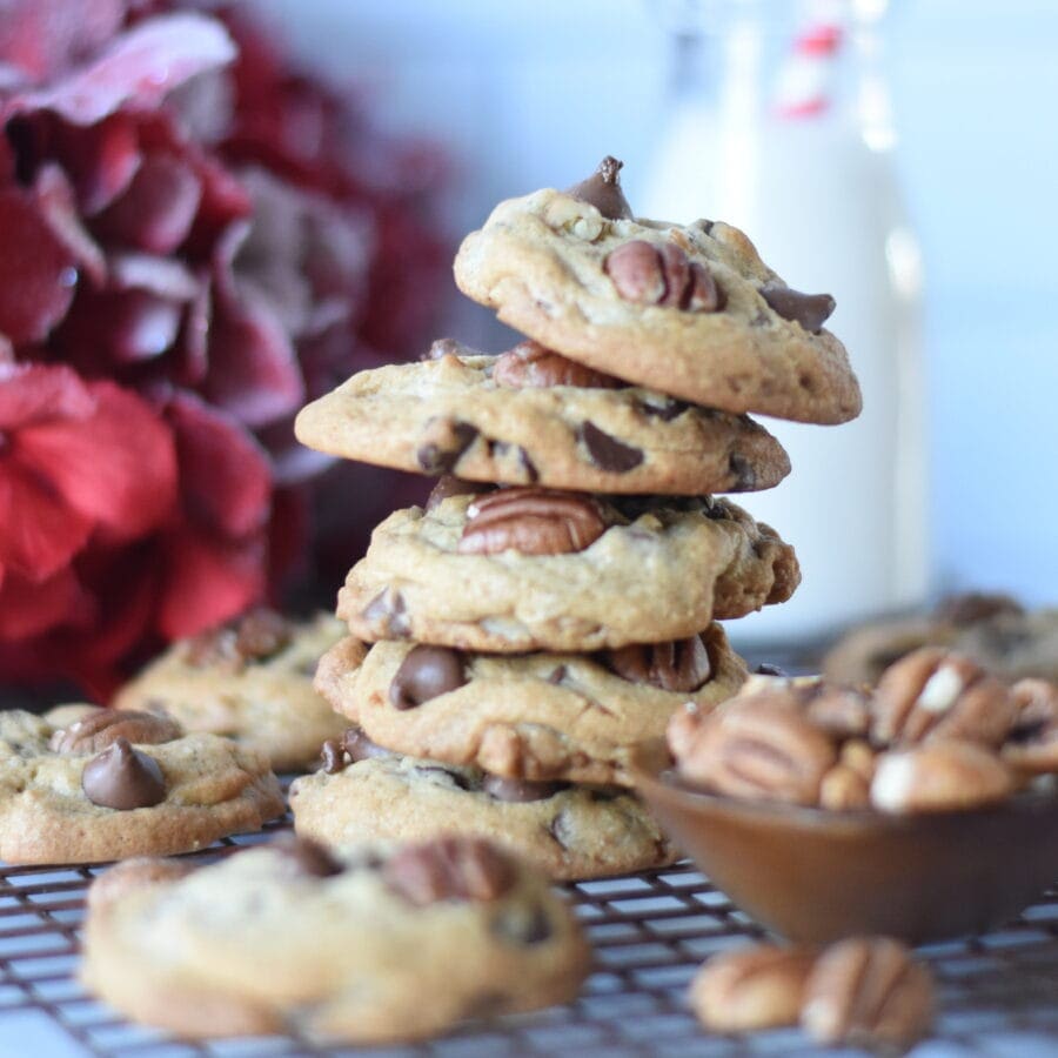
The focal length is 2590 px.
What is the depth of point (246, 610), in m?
0.522
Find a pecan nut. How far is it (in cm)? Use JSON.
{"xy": [752, 751], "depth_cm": 35.4}
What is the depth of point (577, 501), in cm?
39.9
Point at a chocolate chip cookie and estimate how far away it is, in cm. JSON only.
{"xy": [332, 943], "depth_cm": 32.9}
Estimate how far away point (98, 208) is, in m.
0.510
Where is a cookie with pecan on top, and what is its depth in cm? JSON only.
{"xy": [540, 427], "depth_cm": 38.8}
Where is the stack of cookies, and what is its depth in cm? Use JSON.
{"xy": [562, 528], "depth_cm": 39.5}
